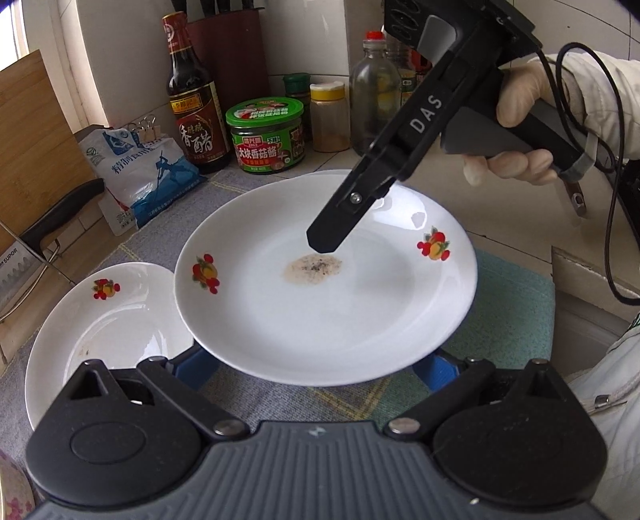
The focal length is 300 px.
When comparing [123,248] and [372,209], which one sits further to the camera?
[123,248]

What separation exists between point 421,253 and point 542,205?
10.41 inches

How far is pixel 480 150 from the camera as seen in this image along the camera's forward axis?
0.518ft

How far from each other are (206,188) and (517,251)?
373 mm

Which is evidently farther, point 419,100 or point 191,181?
point 191,181

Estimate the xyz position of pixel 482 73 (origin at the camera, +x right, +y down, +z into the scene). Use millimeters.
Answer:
(83, -98, 108)

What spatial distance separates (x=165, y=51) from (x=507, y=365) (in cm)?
57.4

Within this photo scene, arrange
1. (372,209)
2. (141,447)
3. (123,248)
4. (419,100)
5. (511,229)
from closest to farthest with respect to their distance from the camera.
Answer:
(141,447) → (419,100) → (372,209) → (511,229) → (123,248)

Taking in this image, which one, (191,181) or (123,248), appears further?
(191,181)

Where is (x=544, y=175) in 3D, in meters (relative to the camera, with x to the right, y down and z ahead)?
(0.157, -0.064, 0.154)

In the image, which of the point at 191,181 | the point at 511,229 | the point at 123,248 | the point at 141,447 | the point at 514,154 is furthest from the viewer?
the point at 191,181

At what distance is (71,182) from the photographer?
25.9 cm

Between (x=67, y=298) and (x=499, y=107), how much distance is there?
37.2cm

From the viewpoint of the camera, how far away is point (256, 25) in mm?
329

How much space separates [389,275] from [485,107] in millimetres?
123

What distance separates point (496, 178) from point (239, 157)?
1.147 feet

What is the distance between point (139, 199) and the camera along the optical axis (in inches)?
12.38

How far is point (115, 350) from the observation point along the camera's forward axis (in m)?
0.20

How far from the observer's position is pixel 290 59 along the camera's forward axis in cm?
38.3

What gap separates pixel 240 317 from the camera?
0.16m

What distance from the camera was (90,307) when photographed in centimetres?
22.1

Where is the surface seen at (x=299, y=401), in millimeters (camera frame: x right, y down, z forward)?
(-11, 83, 175)

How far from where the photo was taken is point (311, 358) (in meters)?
0.14
